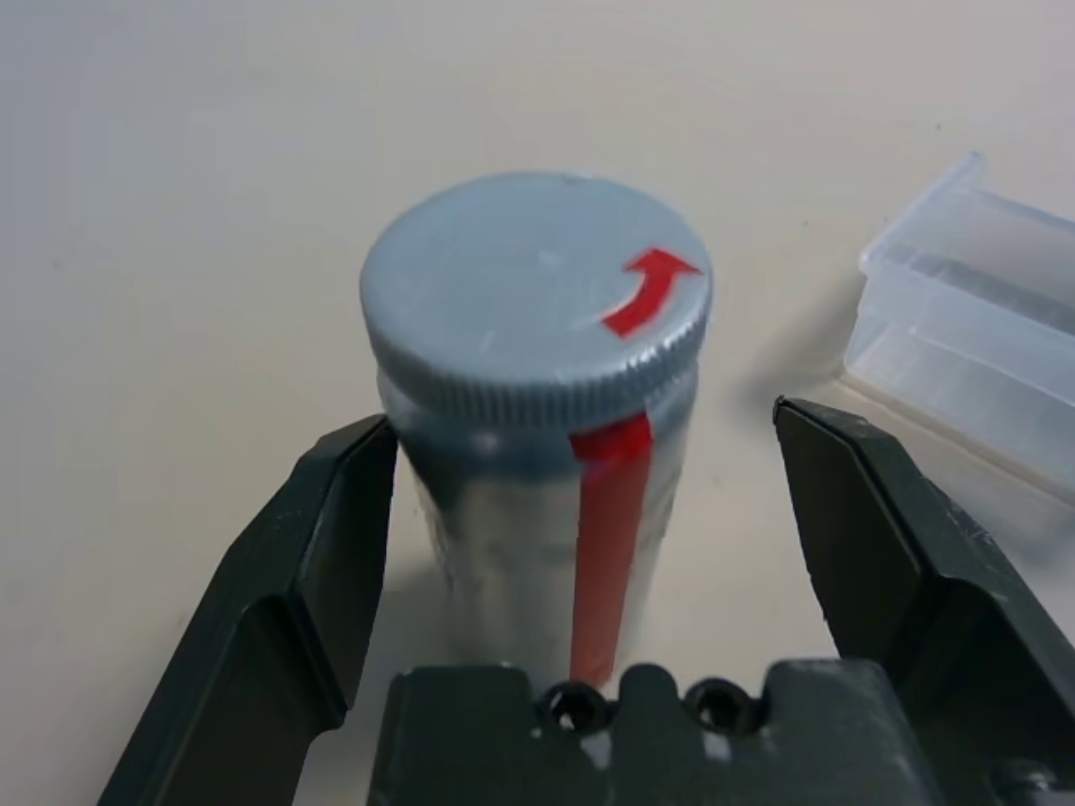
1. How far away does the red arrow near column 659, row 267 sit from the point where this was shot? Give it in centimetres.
9.8
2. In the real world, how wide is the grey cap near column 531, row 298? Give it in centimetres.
5.1
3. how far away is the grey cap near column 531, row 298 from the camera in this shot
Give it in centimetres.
9.5
